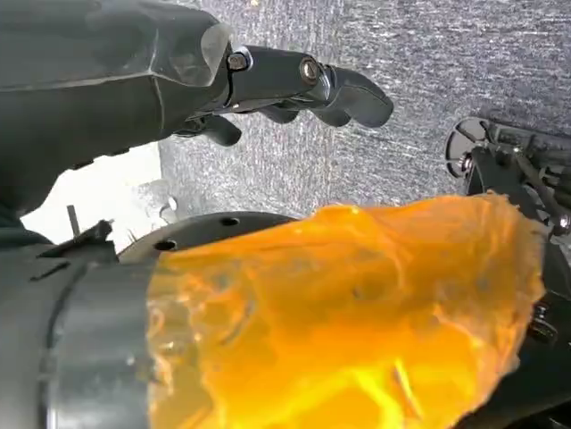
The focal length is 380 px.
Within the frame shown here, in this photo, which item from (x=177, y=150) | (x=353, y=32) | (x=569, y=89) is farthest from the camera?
(x=177, y=150)

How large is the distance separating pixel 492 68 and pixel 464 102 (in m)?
0.058

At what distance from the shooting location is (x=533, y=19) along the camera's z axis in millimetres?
477

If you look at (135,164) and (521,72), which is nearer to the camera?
(521,72)

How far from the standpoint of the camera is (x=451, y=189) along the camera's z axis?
62.6 cm

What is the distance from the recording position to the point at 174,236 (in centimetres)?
17.5

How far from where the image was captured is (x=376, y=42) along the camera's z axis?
64.1cm

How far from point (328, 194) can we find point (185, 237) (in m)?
0.679

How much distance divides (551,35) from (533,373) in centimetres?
46.7

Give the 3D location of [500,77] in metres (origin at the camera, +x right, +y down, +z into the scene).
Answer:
(0.297, -0.189, 0.523)

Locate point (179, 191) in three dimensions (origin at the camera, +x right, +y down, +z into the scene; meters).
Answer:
(-0.379, -0.081, 1.372)

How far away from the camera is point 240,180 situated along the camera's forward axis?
106.9 cm

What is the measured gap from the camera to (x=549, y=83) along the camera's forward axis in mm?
485

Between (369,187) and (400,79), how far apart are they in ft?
0.681

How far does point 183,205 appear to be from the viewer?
1380 mm

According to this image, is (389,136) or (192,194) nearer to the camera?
(389,136)

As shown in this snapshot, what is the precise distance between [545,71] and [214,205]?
93.5 cm

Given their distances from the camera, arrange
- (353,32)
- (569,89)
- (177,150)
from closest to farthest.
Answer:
(569,89) < (353,32) < (177,150)

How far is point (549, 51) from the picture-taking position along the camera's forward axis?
47.5cm

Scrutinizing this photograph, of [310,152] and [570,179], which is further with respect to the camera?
[310,152]

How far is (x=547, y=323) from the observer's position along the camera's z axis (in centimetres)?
21.7

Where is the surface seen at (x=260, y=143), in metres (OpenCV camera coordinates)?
(-0.063, -0.176, 0.953)

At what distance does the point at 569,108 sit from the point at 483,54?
133 millimetres
